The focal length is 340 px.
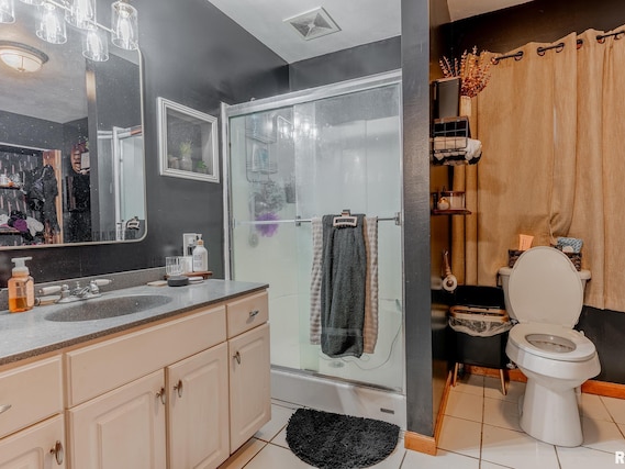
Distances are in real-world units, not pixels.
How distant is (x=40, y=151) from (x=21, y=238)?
0.35m

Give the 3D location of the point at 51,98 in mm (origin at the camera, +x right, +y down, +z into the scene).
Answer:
(-1069, -557, 1422)

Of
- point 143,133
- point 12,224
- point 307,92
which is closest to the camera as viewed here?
point 12,224

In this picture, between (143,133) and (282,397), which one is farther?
(282,397)

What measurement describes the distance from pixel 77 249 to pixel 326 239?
1237 millimetres

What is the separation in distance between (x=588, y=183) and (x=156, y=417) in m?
2.61

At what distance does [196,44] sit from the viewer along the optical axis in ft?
6.93

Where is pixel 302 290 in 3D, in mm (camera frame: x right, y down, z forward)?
(-66, 382, 2347)

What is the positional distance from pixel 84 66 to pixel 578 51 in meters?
2.78

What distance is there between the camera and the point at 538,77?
7.30 ft

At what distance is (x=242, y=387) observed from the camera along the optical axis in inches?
62.6

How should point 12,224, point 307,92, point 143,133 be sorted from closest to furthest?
point 12,224
point 143,133
point 307,92

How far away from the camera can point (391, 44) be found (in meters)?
2.63

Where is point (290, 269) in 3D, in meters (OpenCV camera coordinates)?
(-0.15, 0.25, 2.42)

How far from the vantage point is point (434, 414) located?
1704 mm

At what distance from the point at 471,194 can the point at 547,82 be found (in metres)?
0.83

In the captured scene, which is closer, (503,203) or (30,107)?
(30,107)

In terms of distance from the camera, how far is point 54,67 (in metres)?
1.44

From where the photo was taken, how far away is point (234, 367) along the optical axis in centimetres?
155

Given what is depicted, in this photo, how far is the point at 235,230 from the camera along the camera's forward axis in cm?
237

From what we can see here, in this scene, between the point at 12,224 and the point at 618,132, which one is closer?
the point at 12,224

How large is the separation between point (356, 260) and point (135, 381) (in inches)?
48.3

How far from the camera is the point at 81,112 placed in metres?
1.52
